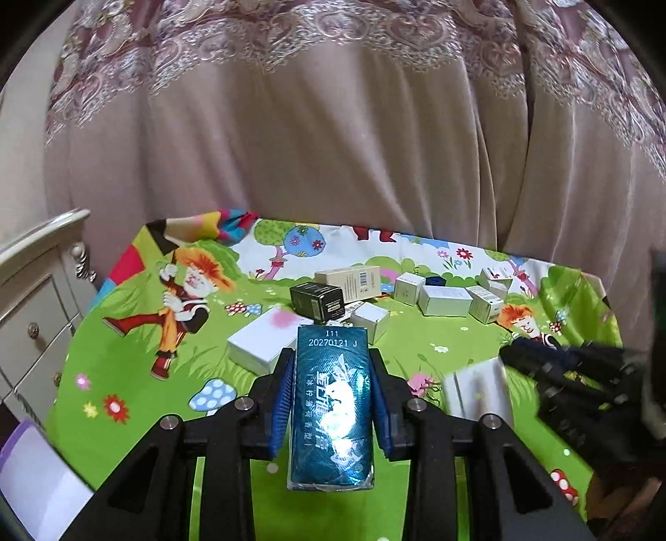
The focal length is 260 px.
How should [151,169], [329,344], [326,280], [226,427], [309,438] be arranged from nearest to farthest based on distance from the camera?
[226,427], [309,438], [329,344], [326,280], [151,169]

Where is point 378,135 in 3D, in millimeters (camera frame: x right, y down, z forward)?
(112, -333, 487)

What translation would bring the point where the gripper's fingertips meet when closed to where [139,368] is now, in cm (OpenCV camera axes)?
(-25.5, 7.5, 13.6)

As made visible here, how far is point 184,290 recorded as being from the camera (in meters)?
0.41

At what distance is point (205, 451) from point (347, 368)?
6.6 centimetres

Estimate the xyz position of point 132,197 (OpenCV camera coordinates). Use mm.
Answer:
(-524, -241, 511)

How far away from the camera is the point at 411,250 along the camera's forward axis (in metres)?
0.60

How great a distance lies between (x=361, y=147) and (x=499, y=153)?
0.33 metres

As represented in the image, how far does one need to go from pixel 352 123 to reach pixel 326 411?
0.56 meters

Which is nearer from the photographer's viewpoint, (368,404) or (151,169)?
(368,404)

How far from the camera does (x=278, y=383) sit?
0.09 metres

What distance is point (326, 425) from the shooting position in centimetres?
9.1

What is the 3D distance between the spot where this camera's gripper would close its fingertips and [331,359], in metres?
0.02

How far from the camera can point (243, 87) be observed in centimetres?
44.3

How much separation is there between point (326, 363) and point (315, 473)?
4.8 centimetres

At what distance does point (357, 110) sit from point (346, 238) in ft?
1.02

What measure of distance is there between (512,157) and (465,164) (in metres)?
0.13

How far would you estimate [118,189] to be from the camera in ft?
1.56

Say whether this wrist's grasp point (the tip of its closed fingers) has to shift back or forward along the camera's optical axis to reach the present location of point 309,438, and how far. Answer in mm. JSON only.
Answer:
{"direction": "back", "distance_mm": 43}

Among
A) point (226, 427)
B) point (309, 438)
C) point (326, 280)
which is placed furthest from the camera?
point (326, 280)

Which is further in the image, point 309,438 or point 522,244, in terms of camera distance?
point 522,244

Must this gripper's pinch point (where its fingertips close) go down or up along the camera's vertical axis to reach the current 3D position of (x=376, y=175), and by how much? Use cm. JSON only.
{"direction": "up", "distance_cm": 28.7}

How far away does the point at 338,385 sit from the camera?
0.331 ft

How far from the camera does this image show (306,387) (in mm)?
101

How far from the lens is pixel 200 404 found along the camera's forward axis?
0.876 feet

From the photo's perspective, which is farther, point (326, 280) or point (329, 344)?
point (326, 280)

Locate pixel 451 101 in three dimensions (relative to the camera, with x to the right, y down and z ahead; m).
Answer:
(0.264, -0.397, 0.396)
